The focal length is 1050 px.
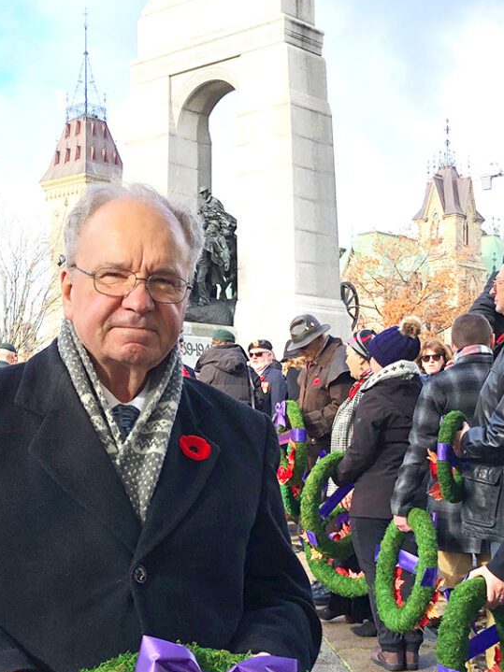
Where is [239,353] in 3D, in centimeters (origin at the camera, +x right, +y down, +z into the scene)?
(-13, 19, 1113)

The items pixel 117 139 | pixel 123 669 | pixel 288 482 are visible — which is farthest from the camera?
pixel 117 139

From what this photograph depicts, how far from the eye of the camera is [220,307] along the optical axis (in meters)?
19.4

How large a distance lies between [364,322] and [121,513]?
36.1 m

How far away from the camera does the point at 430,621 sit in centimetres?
668

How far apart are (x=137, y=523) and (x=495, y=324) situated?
5.27 m

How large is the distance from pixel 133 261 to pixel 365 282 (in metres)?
51.8

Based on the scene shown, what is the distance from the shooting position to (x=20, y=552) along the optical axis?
1957 millimetres

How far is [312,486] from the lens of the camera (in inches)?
283

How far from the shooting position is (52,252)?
34.6m

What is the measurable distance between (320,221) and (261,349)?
23.4 feet

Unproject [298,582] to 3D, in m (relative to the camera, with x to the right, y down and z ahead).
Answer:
(0.10, 0.54, 2.29)

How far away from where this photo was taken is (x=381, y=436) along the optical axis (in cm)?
667

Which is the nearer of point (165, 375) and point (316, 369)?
point (165, 375)

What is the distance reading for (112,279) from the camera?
2067mm

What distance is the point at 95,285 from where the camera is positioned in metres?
2.07

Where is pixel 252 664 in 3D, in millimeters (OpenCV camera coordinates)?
(3, 537, 1685)

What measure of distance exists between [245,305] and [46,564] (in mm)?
17369

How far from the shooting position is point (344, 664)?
671 centimetres

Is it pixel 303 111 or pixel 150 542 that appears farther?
pixel 303 111

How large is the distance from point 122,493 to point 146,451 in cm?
12

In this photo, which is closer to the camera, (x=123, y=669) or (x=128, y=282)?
(x=123, y=669)

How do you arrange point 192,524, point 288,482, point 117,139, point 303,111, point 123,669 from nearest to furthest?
point 123,669 → point 192,524 → point 288,482 → point 303,111 → point 117,139
